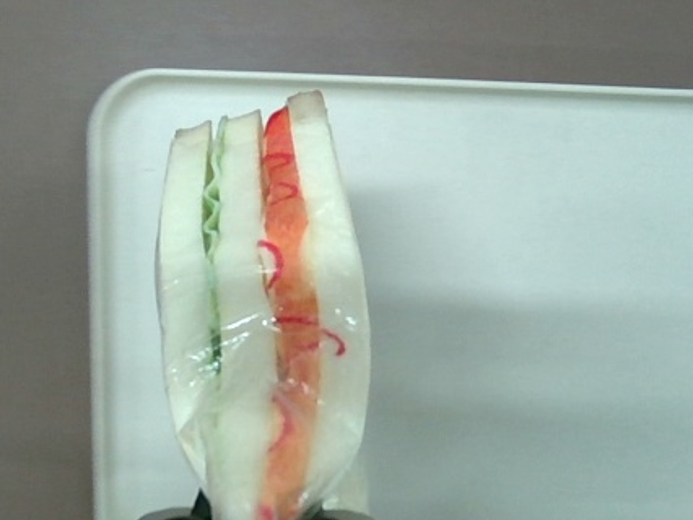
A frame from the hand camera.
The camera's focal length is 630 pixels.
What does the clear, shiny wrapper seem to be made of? It seems to be made of thin plastic.
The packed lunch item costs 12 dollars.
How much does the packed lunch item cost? It costs 12 dollars.
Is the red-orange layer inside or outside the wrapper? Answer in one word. Inside
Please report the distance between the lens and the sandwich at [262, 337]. 5.3 inches
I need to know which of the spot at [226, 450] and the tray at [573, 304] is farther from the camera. The tray at [573, 304]
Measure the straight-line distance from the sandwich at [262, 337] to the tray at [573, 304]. 9.2 inches
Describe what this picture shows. A wrapped sandwich with green and red-orange fillings is at a gripper, with a pale tray on a grey-brown surface behind it.
